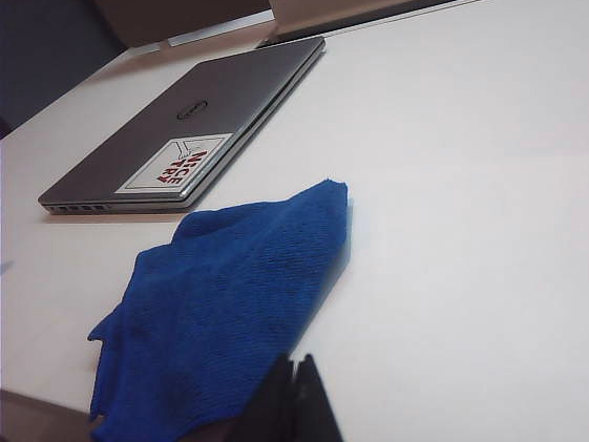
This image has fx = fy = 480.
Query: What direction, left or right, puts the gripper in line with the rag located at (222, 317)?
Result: left
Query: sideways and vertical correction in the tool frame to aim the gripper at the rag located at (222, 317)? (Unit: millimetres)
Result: left: 62 mm and down: 122 mm
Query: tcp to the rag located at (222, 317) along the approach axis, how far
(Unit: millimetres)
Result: about 129 mm
